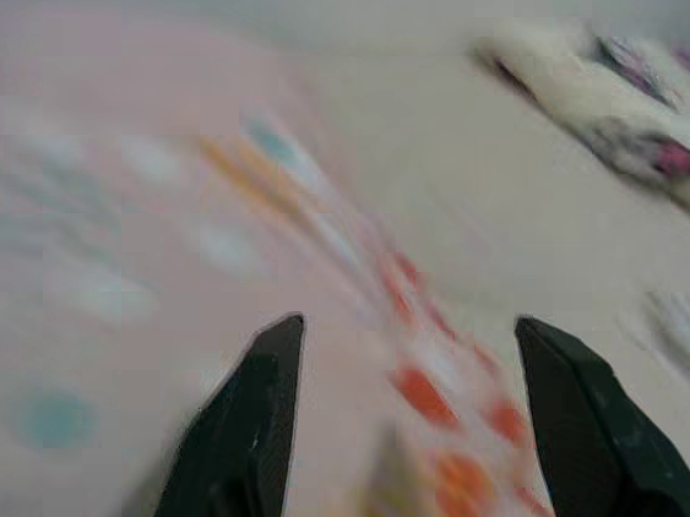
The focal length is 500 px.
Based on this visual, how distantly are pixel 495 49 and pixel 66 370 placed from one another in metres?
0.947

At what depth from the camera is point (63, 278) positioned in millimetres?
147

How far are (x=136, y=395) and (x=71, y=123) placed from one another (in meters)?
0.137

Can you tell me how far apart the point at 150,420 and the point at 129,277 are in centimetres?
5.1

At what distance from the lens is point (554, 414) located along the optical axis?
0.293 ft

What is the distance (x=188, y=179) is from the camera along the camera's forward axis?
0.202 m

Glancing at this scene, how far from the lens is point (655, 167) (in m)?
0.761

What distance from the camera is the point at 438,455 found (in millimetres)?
154

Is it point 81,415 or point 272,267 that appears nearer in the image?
point 81,415

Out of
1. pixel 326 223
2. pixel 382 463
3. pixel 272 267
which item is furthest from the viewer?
pixel 326 223

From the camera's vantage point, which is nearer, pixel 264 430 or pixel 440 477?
pixel 264 430

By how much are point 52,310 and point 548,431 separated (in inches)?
5.09

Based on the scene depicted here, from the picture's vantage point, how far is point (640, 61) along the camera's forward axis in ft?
3.457

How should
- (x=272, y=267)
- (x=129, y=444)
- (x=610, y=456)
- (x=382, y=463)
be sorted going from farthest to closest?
1. (x=272, y=267)
2. (x=382, y=463)
3. (x=129, y=444)
4. (x=610, y=456)

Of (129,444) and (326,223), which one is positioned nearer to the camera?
(129,444)

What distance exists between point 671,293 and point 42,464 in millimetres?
632

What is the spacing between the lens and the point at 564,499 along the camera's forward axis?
84 mm

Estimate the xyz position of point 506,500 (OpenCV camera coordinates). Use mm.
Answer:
(53, 79, 158)

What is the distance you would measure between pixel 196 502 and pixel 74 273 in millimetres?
109

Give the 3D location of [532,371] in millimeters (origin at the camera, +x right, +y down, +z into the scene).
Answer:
(40, 24, 104)

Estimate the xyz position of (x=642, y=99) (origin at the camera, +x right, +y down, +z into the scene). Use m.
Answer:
(0.518, -0.276, 0.846)

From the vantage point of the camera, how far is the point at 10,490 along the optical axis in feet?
0.336

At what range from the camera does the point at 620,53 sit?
104.8cm
